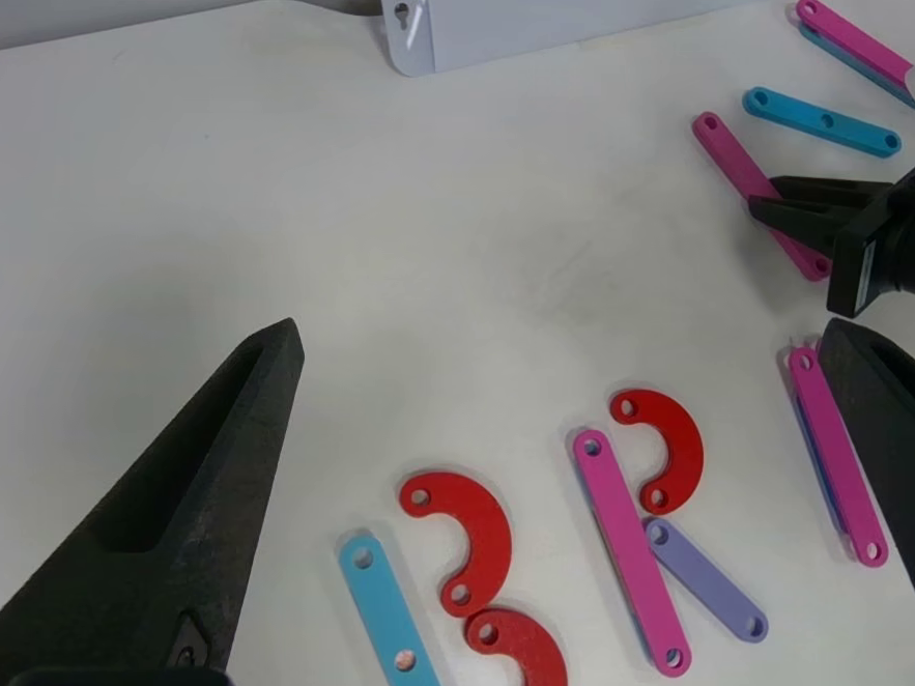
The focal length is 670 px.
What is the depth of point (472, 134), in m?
0.388
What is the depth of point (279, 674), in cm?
30.0
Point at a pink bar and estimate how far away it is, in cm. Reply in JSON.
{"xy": [607, 489], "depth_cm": 34.5}
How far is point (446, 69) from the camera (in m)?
0.392
